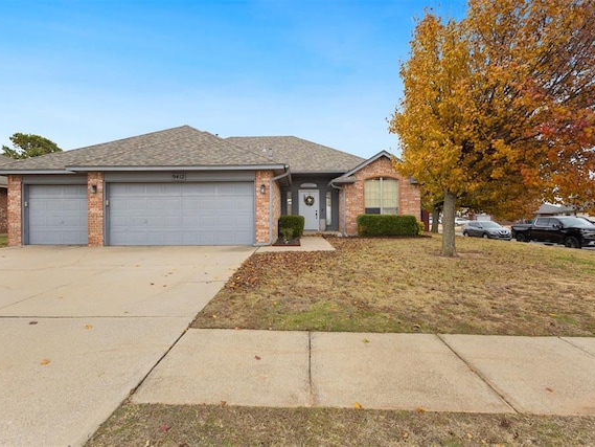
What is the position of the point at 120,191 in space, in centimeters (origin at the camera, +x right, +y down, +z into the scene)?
(-701, -129, 1154)

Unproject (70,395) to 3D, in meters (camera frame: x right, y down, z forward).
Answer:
(-1.75, 1.32, 2.23)

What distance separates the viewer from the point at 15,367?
2613mm

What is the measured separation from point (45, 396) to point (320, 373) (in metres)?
2.16

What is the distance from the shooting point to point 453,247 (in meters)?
9.58

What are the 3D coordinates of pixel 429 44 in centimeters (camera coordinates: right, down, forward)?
(369, -503, 847)

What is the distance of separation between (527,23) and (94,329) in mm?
10883

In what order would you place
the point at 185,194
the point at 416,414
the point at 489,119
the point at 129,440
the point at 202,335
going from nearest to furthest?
the point at 129,440
the point at 416,414
the point at 202,335
the point at 489,119
the point at 185,194

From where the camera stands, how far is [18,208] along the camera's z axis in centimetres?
1177

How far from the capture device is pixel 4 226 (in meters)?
15.8

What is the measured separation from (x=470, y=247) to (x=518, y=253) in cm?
183

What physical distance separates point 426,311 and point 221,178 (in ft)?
30.1

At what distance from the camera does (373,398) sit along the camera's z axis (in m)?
2.27

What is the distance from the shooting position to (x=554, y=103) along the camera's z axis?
23.1ft

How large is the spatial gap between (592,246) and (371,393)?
1749 centimetres

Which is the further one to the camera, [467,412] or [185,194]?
[185,194]

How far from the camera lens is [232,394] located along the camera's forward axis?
228 centimetres

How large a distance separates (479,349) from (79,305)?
17.6 feet

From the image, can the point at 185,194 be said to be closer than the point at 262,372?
No

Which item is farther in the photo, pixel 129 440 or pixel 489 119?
pixel 489 119

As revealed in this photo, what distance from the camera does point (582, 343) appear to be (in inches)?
132

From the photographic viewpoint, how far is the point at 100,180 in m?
11.3

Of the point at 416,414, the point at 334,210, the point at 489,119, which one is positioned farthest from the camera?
the point at 334,210
